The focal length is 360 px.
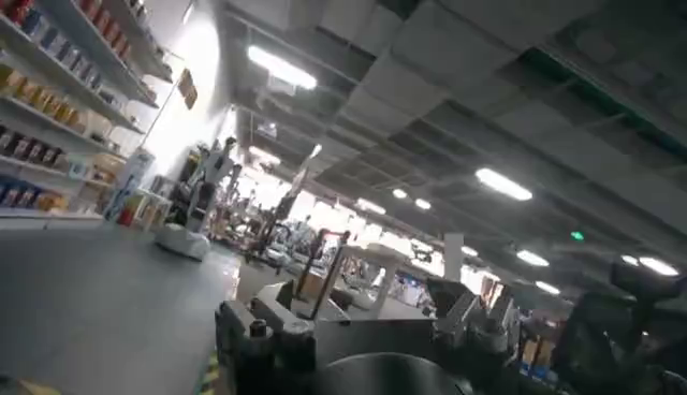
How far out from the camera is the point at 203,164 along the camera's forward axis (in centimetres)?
521.9
